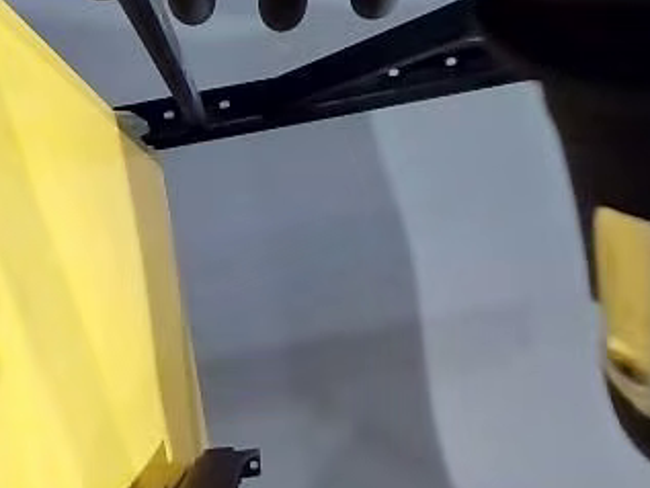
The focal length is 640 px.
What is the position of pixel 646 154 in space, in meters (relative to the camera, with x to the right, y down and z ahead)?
(0.033, -0.010, 0.073)

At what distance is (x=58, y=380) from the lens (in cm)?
20.1

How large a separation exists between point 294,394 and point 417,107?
30.4 cm

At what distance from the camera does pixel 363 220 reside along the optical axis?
0.637 meters

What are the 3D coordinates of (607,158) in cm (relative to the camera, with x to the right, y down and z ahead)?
(3.1, -1.0, 7.7)

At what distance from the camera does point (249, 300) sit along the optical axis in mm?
623

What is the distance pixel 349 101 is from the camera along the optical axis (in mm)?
593

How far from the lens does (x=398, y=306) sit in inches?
24.95

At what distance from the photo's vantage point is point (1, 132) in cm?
18.8

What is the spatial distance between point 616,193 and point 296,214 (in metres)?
0.554

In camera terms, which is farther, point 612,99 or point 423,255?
point 423,255

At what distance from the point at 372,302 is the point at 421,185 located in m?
0.124

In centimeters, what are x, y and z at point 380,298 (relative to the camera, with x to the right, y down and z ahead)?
(5.1, 5.1, 63.3)

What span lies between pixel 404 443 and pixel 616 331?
541mm

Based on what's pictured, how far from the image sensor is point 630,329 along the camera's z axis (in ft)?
0.330

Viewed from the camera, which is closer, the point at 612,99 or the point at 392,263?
the point at 612,99

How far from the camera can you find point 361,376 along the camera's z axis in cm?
62.2

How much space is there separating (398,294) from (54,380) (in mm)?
462

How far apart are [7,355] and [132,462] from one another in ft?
0.443

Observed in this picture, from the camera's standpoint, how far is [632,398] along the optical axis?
11.4 cm
